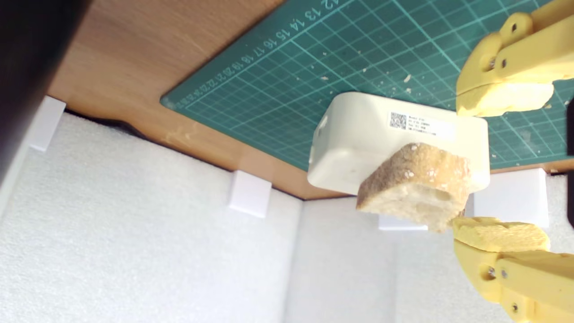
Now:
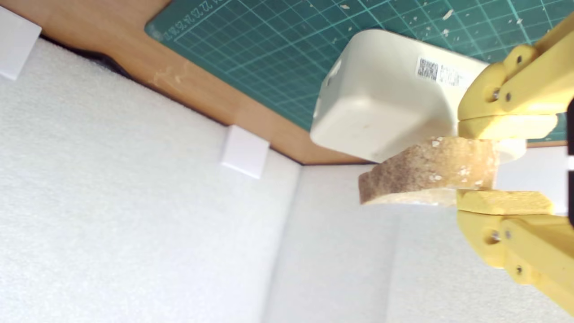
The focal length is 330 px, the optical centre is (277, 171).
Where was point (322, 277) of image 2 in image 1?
[332, 307]
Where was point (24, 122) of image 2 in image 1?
[53, 186]
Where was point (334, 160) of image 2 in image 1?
[332, 194]
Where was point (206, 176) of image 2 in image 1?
[216, 219]
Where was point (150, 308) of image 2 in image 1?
out of view
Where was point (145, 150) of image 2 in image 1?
[160, 201]
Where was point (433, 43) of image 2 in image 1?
[400, 98]
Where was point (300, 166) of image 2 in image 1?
[302, 201]
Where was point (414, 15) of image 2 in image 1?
[380, 80]
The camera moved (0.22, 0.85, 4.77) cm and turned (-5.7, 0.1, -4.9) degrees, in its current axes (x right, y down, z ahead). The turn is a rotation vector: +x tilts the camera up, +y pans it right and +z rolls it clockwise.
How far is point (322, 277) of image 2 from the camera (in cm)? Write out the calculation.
Match in image 1: (332, 307)
Lens distortion: small
Corrected for the turn = (332, 307) rotated by (5.7, -0.1, 4.9) degrees = (319, 274)
Disparity in x = 319 - 322 = -3 px, too small to triangulate
Depth by eye ~ 53.3 cm
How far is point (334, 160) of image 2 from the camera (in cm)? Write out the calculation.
Match in image 1: (332, 194)
Lens distortion: small
Corrected for the turn = (332, 194) rotated by (5.7, -0.1, 4.9) degrees = (331, 166)
Disparity in y = 166 - 160 = 6 px, too small to triangulate
Depth by eye ~ 58.6 cm
